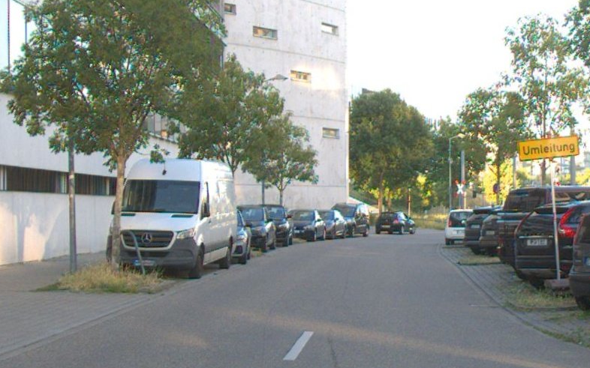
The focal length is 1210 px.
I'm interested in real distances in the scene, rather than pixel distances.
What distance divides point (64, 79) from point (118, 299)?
468 cm

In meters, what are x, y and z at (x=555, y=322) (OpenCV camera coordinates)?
(3.67, 1.87, 16.86)

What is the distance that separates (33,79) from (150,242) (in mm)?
4118

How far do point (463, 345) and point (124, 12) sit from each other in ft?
35.0

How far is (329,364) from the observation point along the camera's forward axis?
479 inches

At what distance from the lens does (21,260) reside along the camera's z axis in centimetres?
3087

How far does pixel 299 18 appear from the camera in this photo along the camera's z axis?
73.8m

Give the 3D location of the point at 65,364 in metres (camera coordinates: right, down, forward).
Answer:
(-2.28, 1.72, 12.27)

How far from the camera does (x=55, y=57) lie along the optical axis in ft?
74.7

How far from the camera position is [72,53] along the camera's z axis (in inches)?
887

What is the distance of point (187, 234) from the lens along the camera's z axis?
85.1 feet

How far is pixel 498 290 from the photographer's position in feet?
77.2

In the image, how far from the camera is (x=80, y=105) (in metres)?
23.0

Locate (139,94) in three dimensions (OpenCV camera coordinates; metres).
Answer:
(-2.83, -1.56, 22.38)

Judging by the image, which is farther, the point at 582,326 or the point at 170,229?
the point at 170,229

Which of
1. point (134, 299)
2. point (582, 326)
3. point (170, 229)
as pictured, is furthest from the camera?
point (170, 229)

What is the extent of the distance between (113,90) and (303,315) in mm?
7925

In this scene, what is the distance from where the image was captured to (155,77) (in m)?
22.3

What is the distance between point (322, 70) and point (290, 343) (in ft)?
203

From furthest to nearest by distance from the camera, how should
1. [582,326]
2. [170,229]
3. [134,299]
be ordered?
[170,229]
[134,299]
[582,326]

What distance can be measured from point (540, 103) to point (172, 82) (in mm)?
15779
